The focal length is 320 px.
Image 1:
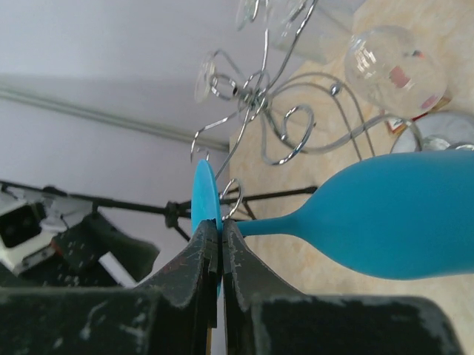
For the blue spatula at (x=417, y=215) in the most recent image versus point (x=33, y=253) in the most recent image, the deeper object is point (x=33, y=253) in the most recent image.
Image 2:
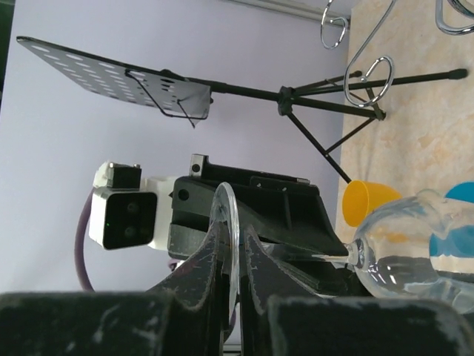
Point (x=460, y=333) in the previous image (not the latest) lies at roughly 40.9cm from the camera.
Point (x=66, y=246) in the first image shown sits 33.9cm from the camera.
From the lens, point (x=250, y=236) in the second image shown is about 11.6cm away.
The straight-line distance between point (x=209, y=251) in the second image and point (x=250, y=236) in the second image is 2.0cm.
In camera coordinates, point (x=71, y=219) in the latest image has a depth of 83.3cm.
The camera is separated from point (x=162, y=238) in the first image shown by 96.8cm.
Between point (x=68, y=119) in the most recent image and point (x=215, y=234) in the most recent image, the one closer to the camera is point (x=215, y=234) in the most recent image.
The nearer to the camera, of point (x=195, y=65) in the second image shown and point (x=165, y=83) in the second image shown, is point (x=165, y=83) in the second image shown.
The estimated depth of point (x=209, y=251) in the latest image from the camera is 10.1cm.
